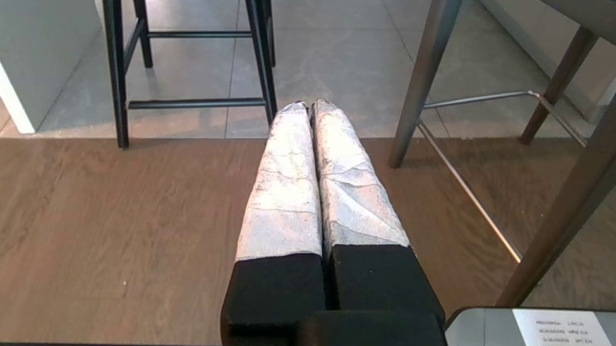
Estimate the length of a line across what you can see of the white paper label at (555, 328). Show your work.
Physical size ≈ 10.4 cm
Opposite edges: (519, 328), (603, 330)
Size in pixels = sqrt((603 - 519)^2 + (330 - 328)^2) = 84 px
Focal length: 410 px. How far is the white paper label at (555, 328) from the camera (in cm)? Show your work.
Distance from the camera = focal length * physical size / size in pixels = 410 * 10.4 / 84 = 50.8 cm
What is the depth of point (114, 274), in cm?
82.5
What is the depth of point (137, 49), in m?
1.44
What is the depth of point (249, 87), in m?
1.28
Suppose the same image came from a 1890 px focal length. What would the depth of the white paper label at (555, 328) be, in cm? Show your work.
Distance from the camera = focal length * physical size / size in pixels = 1890 * 10.4 / 84 = 234.0 cm
